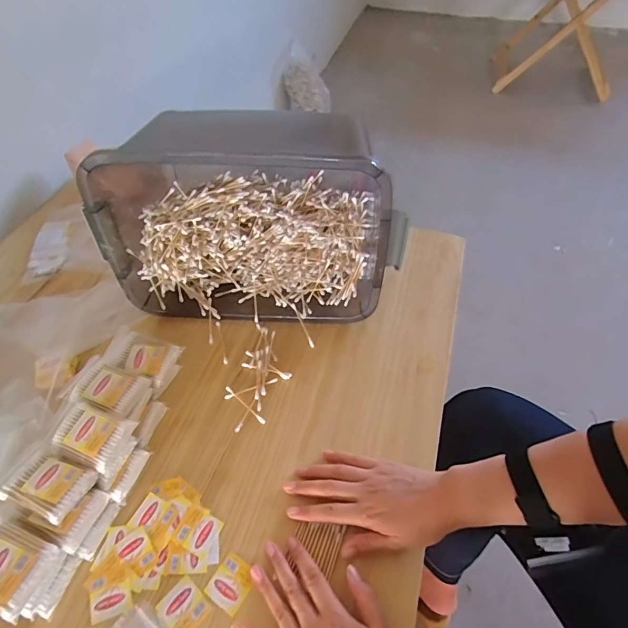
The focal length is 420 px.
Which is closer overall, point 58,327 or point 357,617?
point 357,617

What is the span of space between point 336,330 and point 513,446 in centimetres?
27.0

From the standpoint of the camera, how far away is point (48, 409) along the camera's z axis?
1.740 ft

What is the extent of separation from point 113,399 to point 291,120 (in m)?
0.419

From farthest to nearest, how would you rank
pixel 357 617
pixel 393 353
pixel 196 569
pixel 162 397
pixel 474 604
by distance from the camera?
pixel 474 604 > pixel 393 353 > pixel 162 397 > pixel 196 569 > pixel 357 617

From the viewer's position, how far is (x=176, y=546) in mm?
444

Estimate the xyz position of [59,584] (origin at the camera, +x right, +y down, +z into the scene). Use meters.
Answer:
(-0.249, 0.265, 0.414)

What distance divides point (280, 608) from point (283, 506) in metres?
0.097

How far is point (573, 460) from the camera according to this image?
364 millimetres

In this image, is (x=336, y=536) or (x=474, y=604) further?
(x=474, y=604)

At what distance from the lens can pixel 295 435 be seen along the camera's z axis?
1.704 feet

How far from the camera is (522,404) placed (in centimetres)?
53.3

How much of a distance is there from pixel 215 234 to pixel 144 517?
1.225ft

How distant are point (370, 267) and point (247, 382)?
24.7 centimetres

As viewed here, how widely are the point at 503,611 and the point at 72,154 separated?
1215mm

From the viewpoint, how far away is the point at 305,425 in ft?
1.728

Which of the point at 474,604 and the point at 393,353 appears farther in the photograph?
the point at 474,604

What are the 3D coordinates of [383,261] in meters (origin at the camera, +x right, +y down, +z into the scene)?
(0.089, -0.067, 0.543)

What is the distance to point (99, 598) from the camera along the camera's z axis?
0.419m

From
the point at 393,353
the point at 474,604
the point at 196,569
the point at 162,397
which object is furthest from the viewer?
the point at 474,604

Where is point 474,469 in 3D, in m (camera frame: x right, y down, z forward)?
(0.156, 0.152, 0.412)

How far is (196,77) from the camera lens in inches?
72.24

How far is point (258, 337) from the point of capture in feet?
1.992
